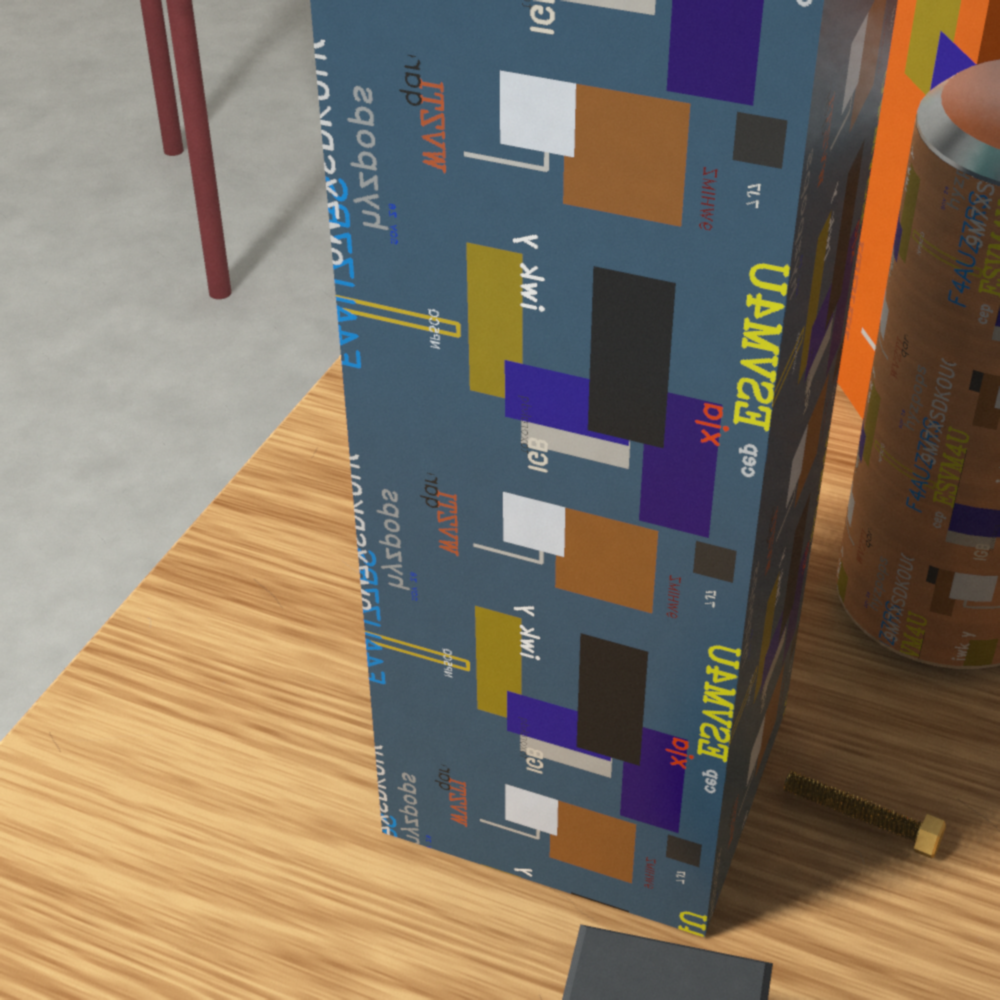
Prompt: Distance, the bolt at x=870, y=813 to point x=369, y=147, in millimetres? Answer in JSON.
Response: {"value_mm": 188}

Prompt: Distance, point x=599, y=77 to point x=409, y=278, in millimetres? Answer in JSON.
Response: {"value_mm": 49}

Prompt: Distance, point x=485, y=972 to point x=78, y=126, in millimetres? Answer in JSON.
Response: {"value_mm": 2200}

